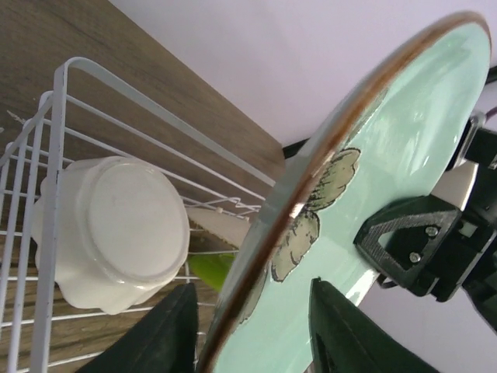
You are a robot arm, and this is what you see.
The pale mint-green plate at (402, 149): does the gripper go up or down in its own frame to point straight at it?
up

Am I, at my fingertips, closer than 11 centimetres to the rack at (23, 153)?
nope

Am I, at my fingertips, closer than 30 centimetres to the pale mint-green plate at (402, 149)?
yep

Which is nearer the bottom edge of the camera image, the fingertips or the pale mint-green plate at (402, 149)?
the fingertips

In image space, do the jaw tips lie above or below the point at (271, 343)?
above

